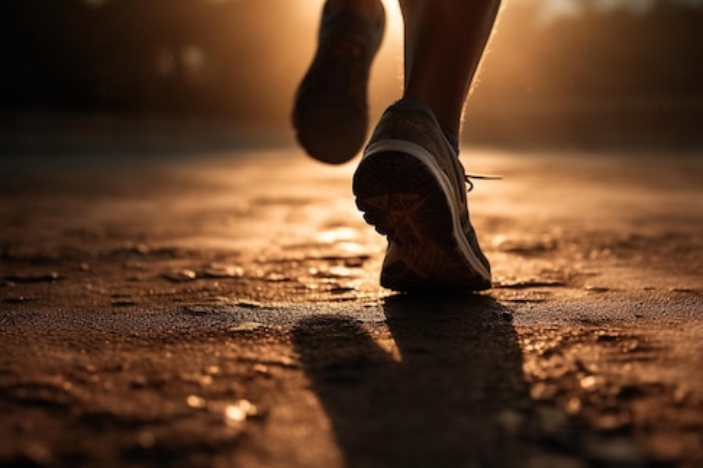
With the gripper opened to 2 inches, will the shoe on ground seen at (419, 206) fit between the fingers?
no
Work out how far the shoe on ground seen at (419, 206) is from the camera's viewpoint. Write numbers in words.
forty-six inches
Find the depth of the white midsole. Write numbers in words.
forty-six inches
